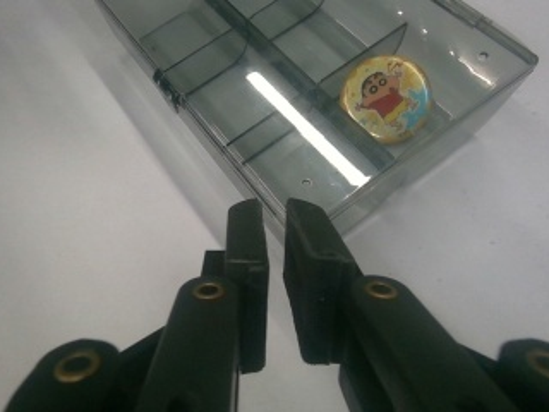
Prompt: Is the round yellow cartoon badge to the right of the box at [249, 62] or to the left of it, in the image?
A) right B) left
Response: A)

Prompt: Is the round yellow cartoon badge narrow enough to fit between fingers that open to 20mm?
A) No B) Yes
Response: A)

